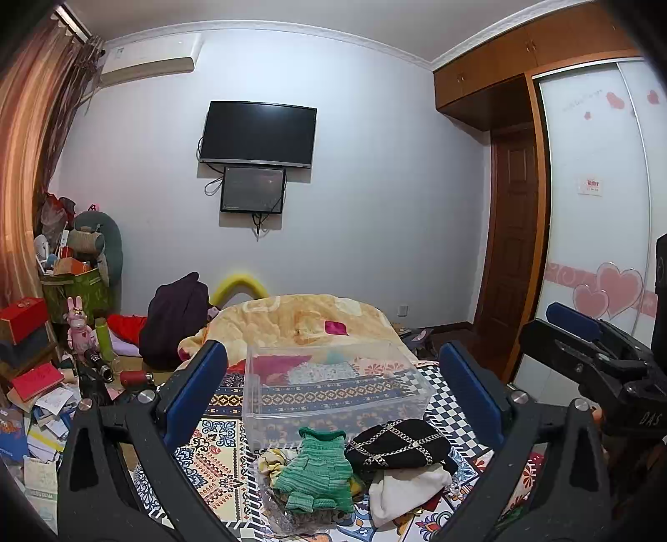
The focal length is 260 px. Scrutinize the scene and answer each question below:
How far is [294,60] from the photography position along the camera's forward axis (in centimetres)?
142.6

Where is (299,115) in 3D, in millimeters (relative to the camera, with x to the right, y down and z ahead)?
(-231, -1022, 1477)

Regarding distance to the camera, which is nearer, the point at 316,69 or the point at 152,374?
the point at 152,374

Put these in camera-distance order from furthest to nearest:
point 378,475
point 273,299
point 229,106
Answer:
point 229,106 → point 273,299 → point 378,475

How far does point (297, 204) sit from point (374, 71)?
51.67 inches

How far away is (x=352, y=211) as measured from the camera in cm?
180.0

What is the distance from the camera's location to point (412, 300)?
83.54 inches

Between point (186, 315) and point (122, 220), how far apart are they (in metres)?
1.14

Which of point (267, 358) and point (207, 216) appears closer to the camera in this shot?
point (267, 358)

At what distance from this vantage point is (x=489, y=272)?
216.4 cm

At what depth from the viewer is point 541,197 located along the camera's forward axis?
104.0cm

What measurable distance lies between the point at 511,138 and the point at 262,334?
2.57 metres

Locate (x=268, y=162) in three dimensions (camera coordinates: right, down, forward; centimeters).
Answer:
(-41.7, -67.6, 148.6)

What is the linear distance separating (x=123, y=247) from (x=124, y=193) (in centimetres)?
37.4

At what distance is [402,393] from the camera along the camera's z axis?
1.292 ft

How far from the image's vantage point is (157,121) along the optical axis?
1.24m

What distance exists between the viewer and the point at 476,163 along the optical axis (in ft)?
6.83

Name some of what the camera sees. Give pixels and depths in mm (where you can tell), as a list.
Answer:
- wardrobe (600,209)
- white cloth (407,490)
- yellow blanket (300,321): 929 mm
- silver chain grid (400,446)
- green knit garment (319,471): 193 mm
- door (511,242): 1891 mm
